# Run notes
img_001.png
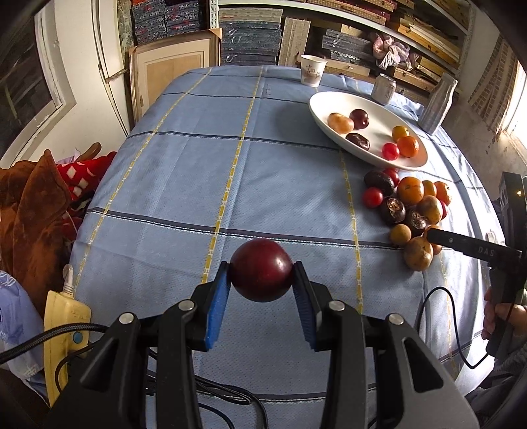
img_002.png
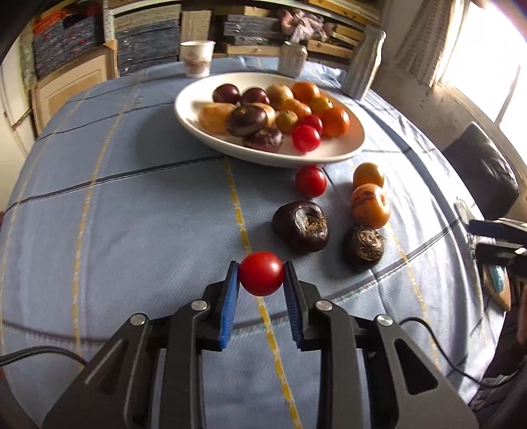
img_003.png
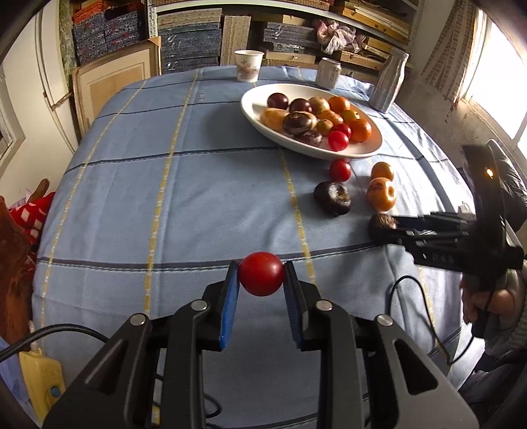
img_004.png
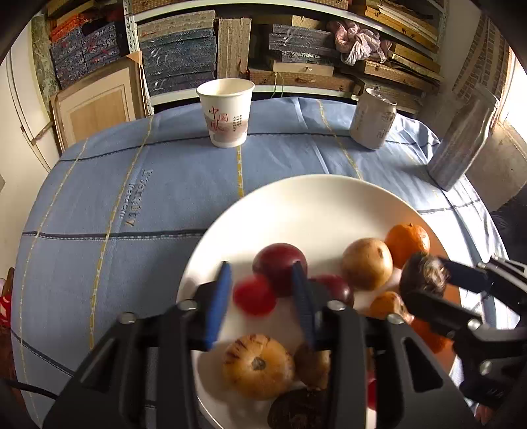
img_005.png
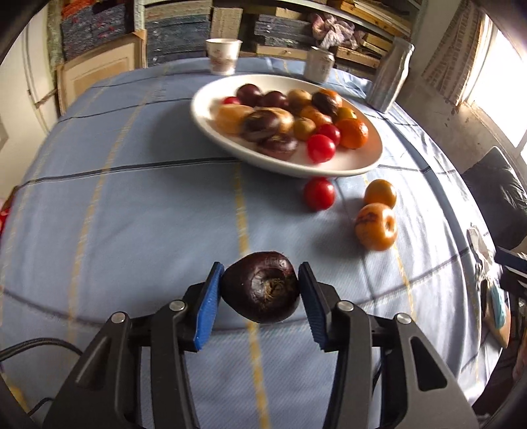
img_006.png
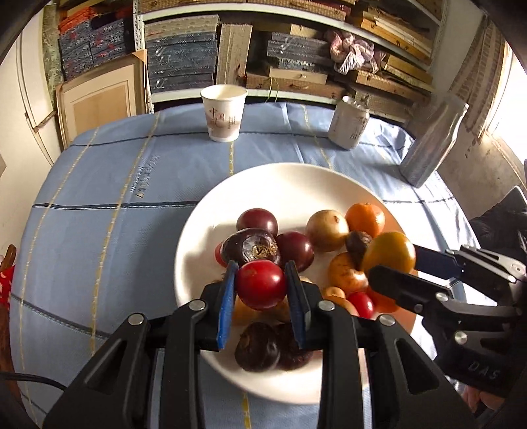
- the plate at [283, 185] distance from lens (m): 0.243
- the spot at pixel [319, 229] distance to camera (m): 0.191
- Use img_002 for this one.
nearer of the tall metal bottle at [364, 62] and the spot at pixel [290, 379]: spot at pixel [290, 379]
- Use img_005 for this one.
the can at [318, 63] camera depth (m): 0.357
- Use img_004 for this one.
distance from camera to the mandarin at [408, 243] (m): 0.137
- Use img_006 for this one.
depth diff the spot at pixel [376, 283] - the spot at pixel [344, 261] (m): -0.068
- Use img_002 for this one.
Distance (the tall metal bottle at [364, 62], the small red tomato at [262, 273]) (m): 0.515
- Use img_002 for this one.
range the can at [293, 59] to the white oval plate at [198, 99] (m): 0.291
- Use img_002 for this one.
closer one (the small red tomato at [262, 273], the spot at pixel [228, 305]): spot at pixel [228, 305]
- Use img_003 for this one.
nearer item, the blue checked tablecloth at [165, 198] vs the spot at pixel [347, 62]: blue checked tablecloth at [165, 198]
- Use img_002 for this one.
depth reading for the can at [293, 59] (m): 0.369
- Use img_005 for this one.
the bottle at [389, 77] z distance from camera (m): 0.311
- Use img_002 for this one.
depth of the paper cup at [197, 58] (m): 0.311
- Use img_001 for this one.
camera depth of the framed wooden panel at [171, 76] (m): 0.981
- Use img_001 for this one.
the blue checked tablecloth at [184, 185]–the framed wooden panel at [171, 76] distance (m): 1.234
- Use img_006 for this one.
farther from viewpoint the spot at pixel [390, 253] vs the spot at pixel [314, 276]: spot at pixel [314, 276]
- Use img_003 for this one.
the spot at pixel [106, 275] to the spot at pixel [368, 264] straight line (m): 0.282
